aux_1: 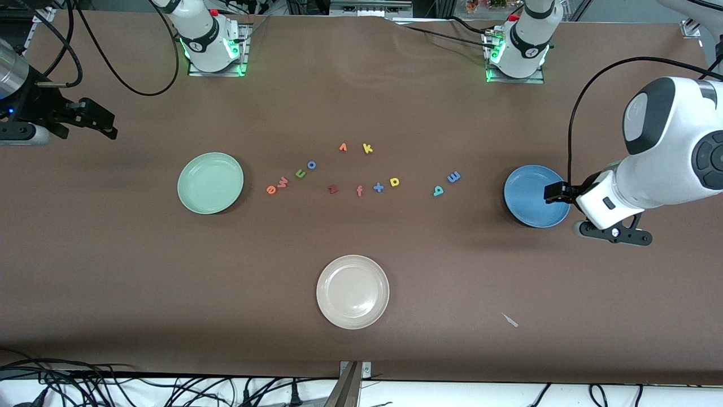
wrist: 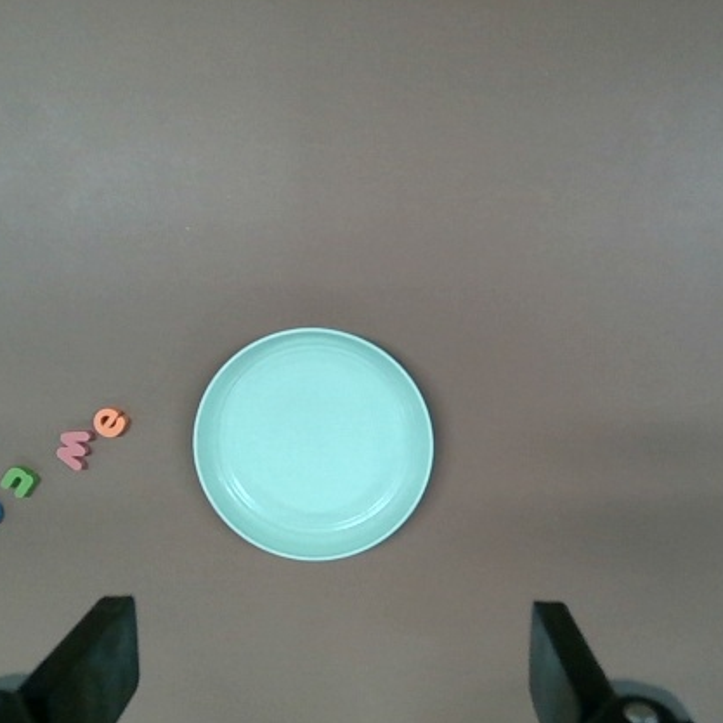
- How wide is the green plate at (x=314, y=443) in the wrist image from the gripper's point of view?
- 0.20 m.
